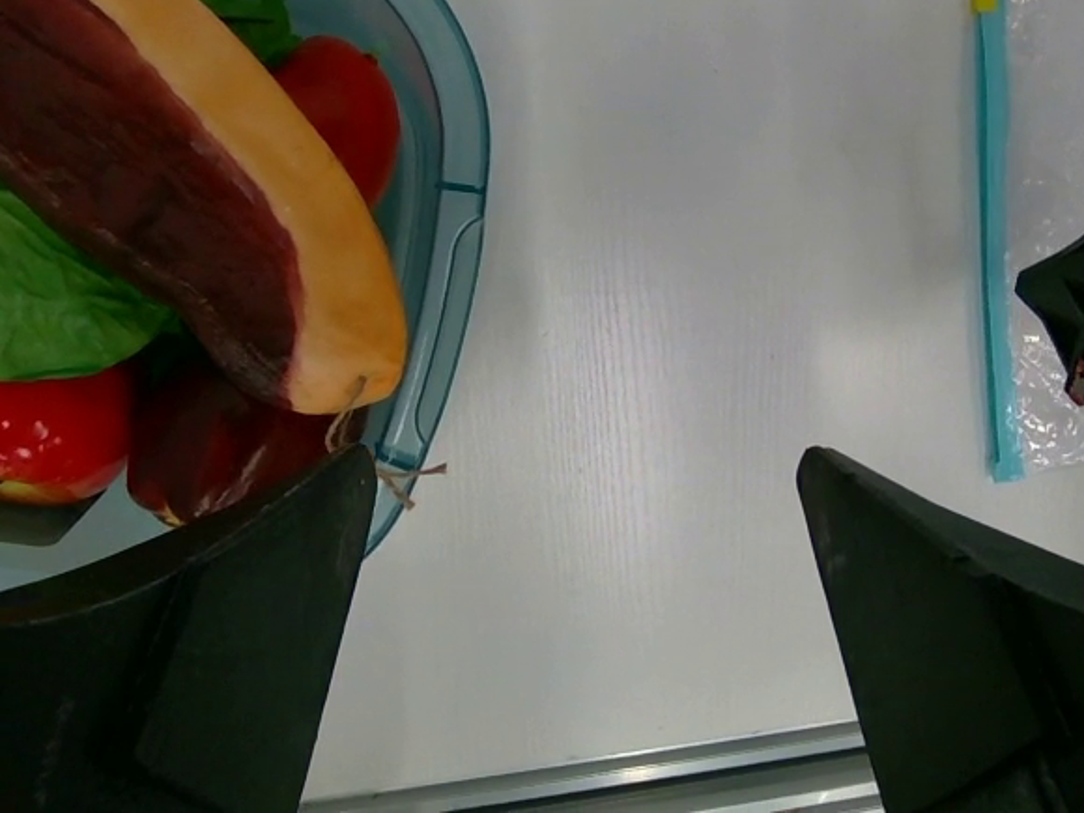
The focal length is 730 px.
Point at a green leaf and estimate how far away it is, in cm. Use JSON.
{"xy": [71, 318], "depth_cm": 22.1}
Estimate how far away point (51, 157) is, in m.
0.209
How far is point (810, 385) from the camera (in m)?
0.370
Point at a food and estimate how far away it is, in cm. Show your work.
Position in the image: (152, 139)
Edge pixels: (99, 261), (268, 74)
Size in the image = sqrt((268 - 99)^2 + (261 - 74)^2) = 252 px
True size: about 7.8 cm
Distance = focal length * true size / size in the image = 730 * 7.8 / 252 = 22.6 cm
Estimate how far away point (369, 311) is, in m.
0.246
